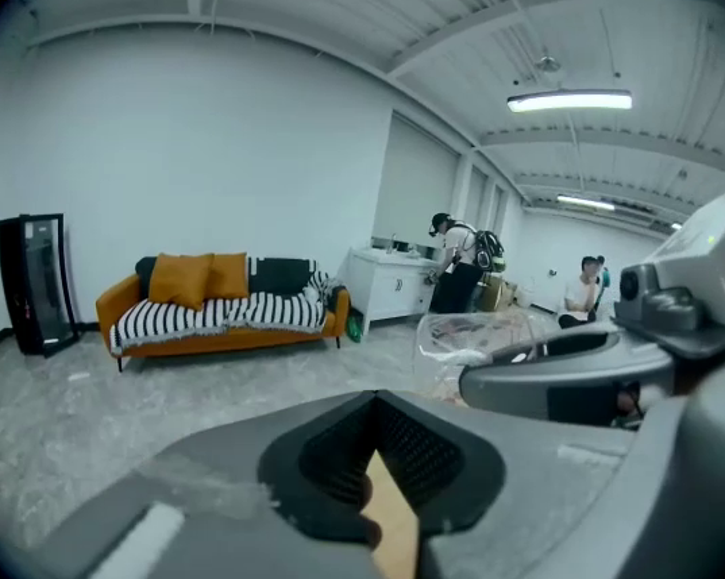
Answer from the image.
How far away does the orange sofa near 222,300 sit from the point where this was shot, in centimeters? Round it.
Maybe 130 cm.
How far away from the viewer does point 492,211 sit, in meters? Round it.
That's 3.49 m.
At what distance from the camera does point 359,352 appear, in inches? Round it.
Approximately 63 in.
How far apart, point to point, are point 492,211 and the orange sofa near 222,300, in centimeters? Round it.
Straight line: 450 cm.
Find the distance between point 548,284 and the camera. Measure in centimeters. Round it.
Its depth is about 371 cm.
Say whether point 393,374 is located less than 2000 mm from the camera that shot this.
yes
